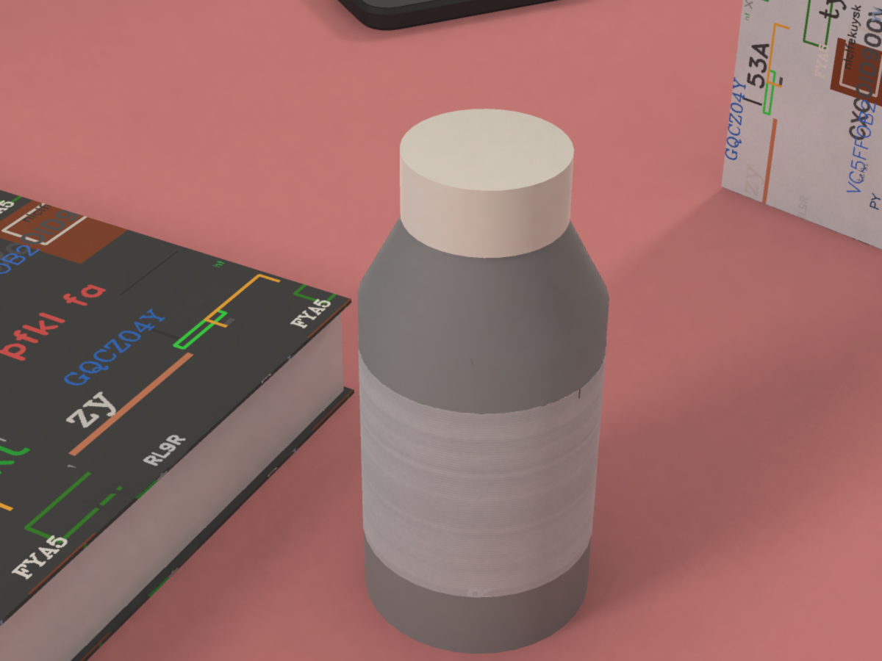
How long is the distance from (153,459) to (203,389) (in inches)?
0.96

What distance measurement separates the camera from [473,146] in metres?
0.283

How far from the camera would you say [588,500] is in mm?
314

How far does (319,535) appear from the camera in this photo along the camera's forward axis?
1.139ft

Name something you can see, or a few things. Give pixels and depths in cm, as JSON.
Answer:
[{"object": "bottle", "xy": [481, 388], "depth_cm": 28.3}]

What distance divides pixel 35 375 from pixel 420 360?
0.346 ft

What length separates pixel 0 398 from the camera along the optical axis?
0.342m

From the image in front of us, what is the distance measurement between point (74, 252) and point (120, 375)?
5.4 cm

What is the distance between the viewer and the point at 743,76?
0.450 metres

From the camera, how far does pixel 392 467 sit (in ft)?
0.989

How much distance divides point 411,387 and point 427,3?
0.301 metres

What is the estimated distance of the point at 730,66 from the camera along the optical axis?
1.773 ft

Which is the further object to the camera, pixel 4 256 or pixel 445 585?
pixel 4 256

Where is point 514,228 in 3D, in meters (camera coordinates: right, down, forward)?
(0.012, -0.017, 0.275)

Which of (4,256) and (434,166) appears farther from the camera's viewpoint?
(4,256)

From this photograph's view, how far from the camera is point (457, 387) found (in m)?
0.283

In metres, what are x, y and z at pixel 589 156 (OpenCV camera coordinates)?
(0.044, -0.052, 0.488)

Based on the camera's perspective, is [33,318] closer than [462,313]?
No
